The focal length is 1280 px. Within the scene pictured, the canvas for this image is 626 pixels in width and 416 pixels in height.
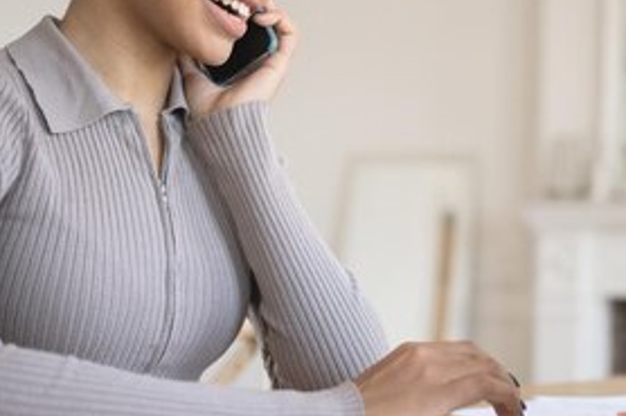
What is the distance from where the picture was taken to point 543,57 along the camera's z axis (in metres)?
5.20

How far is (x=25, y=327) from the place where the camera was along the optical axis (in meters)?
1.16

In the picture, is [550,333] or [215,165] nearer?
[215,165]

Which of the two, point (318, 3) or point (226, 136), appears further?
point (318, 3)

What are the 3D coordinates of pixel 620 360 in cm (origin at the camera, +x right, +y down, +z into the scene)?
(126, 63, 518)

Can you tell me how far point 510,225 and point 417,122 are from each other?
0.64 metres

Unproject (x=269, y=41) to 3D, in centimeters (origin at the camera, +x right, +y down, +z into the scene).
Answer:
(-5, -19, 143)

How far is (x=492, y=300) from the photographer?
17.8ft

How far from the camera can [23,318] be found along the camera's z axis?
1157 millimetres

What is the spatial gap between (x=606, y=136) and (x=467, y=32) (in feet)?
2.91

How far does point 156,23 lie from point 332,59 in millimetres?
4624

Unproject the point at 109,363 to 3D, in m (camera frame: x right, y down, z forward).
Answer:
(-0.18, 0.14, 1.20)

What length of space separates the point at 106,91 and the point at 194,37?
0.11m

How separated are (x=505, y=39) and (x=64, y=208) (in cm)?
450

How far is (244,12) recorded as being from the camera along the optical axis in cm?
132

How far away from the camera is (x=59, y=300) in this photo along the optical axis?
45.5 inches

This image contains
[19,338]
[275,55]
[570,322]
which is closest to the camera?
[19,338]

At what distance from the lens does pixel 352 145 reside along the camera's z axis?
19.1 ft

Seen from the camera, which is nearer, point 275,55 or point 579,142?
point 275,55

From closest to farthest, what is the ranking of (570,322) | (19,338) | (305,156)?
(19,338), (570,322), (305,156)

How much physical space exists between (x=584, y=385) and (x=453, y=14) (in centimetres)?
405

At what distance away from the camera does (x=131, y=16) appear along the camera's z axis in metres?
1.32

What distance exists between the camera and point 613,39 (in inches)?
198
